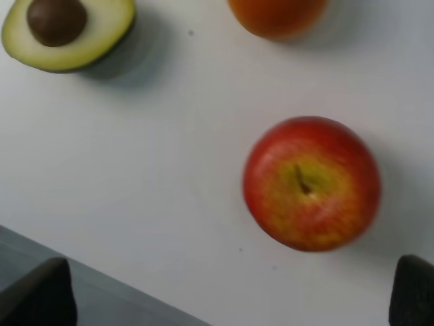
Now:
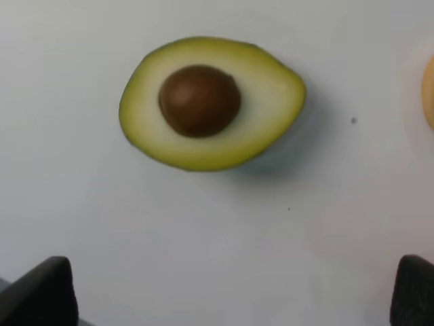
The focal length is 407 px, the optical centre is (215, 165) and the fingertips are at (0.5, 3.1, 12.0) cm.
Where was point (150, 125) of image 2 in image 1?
[22, 41]
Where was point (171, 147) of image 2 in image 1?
[39, 55]
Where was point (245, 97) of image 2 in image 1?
[90, 12]
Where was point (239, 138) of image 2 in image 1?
[89, 44]
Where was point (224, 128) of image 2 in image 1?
[76, 37]
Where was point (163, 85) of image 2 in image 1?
[28, 8]
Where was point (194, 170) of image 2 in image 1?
[58, 71]
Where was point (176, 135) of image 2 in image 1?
[42, 46]
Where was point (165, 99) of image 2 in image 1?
[28, 18]
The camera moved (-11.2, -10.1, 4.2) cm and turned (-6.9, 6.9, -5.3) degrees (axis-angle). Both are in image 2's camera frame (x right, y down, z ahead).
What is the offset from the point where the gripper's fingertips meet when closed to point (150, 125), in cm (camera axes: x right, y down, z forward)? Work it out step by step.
Match in image 1: (22, 41)
Lens distortion: small
Corrected for the turn = (22, 41) rotated by (6.9, -6.9, 5.3) degrees = (-37, -48)
Disparity in x = -37 - 150 = -187 px
Pixels from centre = -37 - 215 = -252 px
Depth = (focal length · move right - pixels from centre · move ahead) / disparity = (407 · (-11.2) - (-252) · 4.2) / (-187) = (-4558.4 - (-1058.4)) / (-187) = -3500 / (-187) = 18.7 cm
Right of the camera = (x - centre x) · depth / focal length = (150 - 215) · 18.7 / 407 = -3.0 cm
Down from the camera = (y - centre y) · depth / focal length = (125 - 165) · 18.7 / 407 = -1.8 cm
Offset = (right, down, depth) - fingertips = (-3.0, -1.8, 18.7) - (0.5, 3.1, 12.0) = (-3.5, -4.9, 6.7) cm
Between the fingers? no
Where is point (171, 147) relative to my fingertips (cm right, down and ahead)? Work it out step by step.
Match in image 1: (39, 55)
Lens distortion: small
Corrected for the turn = (39, 55) rotated by (6.9, -6.9, 5.3) degrees = (-18, -29)
Disparity in x = -18 - 171 = -189 px
Pixels from centre = -18 - 215 = -233 px
Depth = (focal length · move right - pixels from centre · move ahead) / disparity = (407 · (-11.2) - (-233) · 4.2) / (-189) = (-4558.4 - (-978.6)) / (-189) = -3579.8 / (-189) = 18.9 cm
Right of the camera = (x - centre x) · depth / focal length = (171 - 215) · 18.9 / 407 = -2.0 cm
Down from the camera = (y - centre y) · depth / focal length = (147 - 165) · 18.9 / 407 = -0.8 cm
Offset = (right, down, depth) - fingertips = (-2.0, -0.8, 18.9) - (0.5, 3.1, 12.0) = (-2.5, -3.9, 6.9) cm
Between the fingers? no
